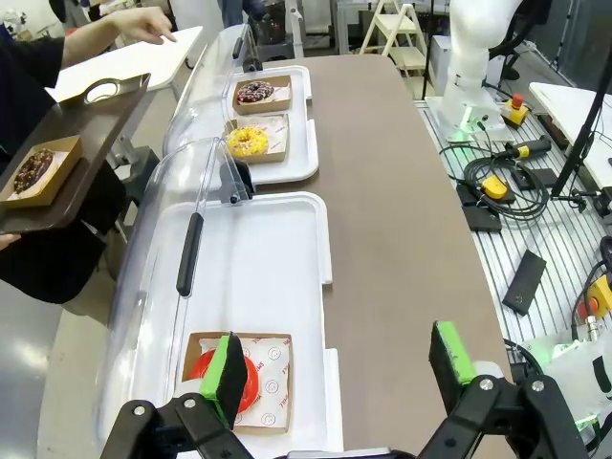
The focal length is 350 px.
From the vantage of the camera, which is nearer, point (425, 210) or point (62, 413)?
point (425, 210)

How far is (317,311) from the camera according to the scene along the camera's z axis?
0.483m

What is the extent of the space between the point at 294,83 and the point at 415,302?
0.648 metres

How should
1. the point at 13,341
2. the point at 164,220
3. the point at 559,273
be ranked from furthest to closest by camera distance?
the point at 13,341
the point at 559,273
the point at 164,220

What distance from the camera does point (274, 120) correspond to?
2.495 ft

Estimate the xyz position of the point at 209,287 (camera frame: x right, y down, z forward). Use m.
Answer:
(-0.149, 0.084, 0.524)

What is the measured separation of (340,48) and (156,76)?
159.2 centimetres

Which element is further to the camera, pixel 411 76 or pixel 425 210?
pixel 411 76

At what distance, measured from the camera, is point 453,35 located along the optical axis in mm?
759

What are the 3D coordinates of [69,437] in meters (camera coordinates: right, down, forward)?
(-1.087, 0.940, 1.129)

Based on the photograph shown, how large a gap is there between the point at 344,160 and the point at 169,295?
0.462 metres

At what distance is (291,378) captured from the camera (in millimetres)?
420

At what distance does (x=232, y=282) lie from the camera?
526 mm

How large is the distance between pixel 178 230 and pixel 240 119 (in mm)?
485

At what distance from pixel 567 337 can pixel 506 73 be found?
305.2 cm

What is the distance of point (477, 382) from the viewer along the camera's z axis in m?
0.089

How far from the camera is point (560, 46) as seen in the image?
2.475 m

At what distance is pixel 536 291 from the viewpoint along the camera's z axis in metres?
0.617

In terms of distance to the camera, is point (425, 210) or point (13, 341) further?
point (13, 341)

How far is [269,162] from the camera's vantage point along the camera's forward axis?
2.201ft

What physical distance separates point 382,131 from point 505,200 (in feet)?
1.155

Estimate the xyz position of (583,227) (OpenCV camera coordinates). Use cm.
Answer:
(72.1, -1.7, 69.2)

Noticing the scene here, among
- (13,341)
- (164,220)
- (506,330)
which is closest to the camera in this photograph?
(164,220)
